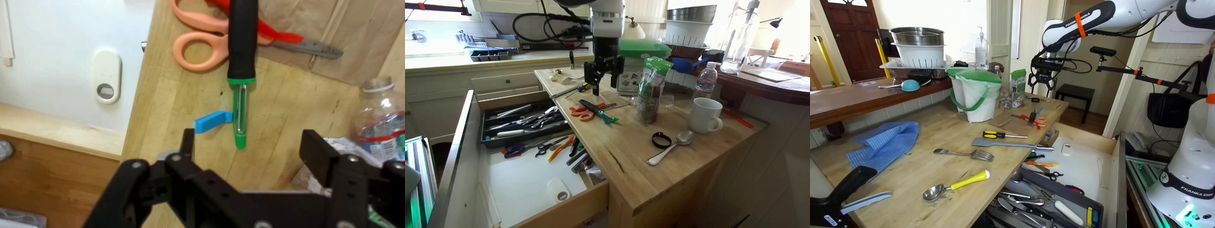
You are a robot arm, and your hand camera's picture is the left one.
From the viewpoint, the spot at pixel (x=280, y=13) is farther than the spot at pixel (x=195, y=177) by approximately 15.5 centimeters.
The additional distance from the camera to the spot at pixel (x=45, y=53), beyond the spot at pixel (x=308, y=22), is 17.0 centimeters.
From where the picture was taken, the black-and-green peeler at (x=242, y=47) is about 23.3 centimeters away.
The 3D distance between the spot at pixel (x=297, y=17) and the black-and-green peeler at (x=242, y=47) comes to 7.5 centimeters.
